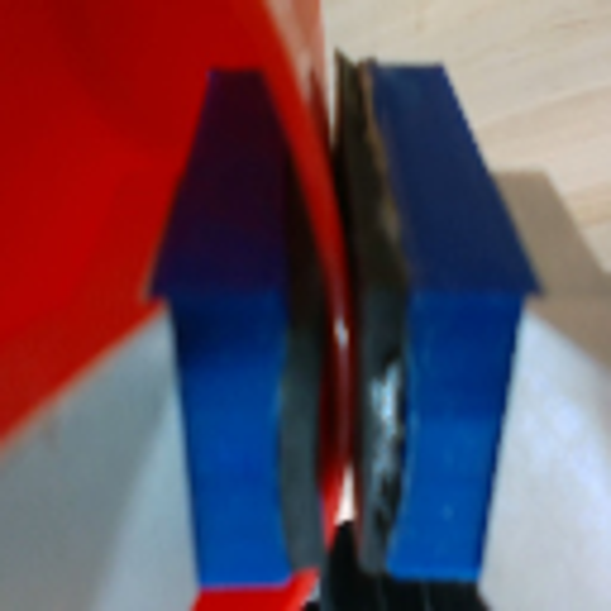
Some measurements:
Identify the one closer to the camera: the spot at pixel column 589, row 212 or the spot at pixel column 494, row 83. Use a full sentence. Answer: Of the two, the spot at pixel column 589, row 212 and the spot at pixel column 494, row 83, the one nearest the camera is the spot at pixel column 494, row 83.
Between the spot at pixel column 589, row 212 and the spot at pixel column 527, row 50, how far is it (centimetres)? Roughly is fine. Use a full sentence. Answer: A straight line from the spot at pixel column 527, row 50 to the spot at pixel column 589, row 212 would be 14 cm long.
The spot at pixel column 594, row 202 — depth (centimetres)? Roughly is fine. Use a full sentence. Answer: The camera sees the spot at pixel column 594, row 202 at a depth of 51 cm.
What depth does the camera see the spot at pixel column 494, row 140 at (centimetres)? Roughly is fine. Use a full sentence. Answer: Seen from the camera, the spot at pixel column 494, row 140 lies at a depth of 47 cm.
